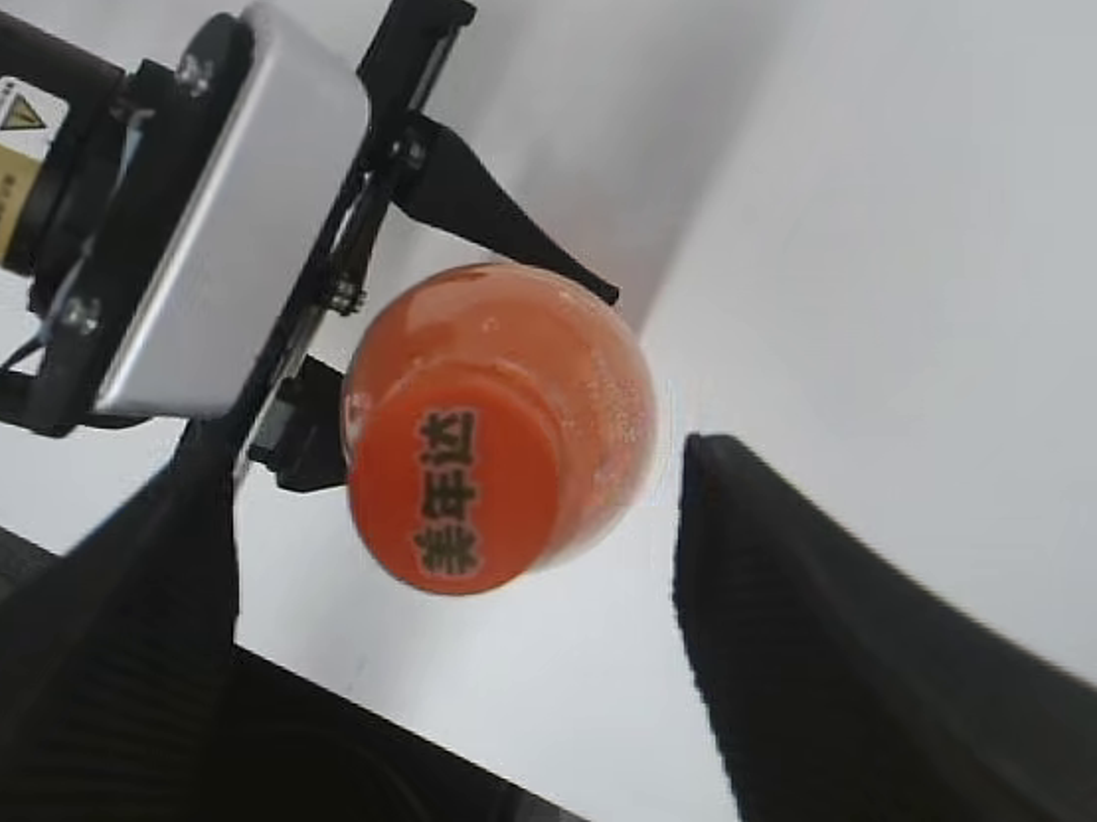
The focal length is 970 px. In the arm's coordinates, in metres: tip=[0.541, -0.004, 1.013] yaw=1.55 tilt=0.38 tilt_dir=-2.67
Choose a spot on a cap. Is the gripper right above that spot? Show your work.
Cap: at (455, 481)
Where the gripper would land: (465, 502)
Offset right in the image ~ -0.002 m
Offset up in the image ~ 0.002 m
Image right, in the arm's axes = (cos(yaw), sin(yaw)) = (cos(1.55), sin(1.55)) = (0.021, 1.000)
Image up, in the arm's axes = (-sin(yaw), cos(yaw)) = (-1.000, 0.021)
Move = offset right * image right + offset up * image up = -0.002 * (0.021, 1.000) + 0.002 * (-1.000, 0.021) = (-0.002, -0.002) m
Target = tip + move = (0.541, -0.004) + (-0.002, -0.002) = (0.539, -0.006) m
Length of the move = sqrt((-0.002)**2 + (-0.002)**2) = 0.003 m
Lined up (within 0.02 m)? 0.003 < 0.02, so yes
